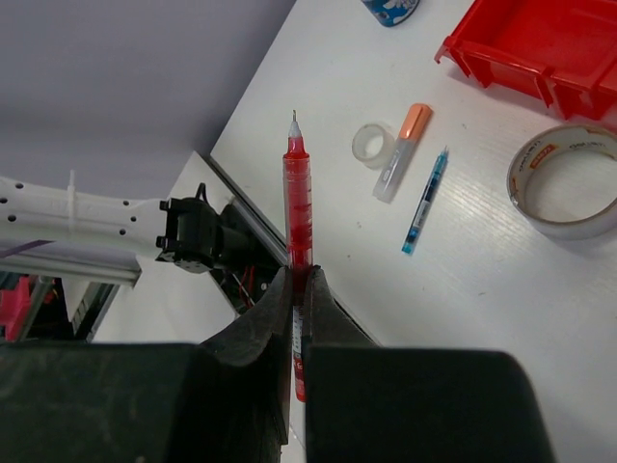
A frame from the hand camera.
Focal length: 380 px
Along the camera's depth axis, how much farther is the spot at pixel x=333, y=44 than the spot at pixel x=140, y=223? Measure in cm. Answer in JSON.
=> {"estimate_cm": 13.2}
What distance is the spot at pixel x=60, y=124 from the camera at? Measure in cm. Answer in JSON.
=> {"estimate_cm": 61.5}
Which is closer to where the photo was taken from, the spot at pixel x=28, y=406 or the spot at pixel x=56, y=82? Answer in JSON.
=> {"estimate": "spot at pixel x=28, y=406"}
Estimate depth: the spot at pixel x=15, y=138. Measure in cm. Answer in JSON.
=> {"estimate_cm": 59.0}
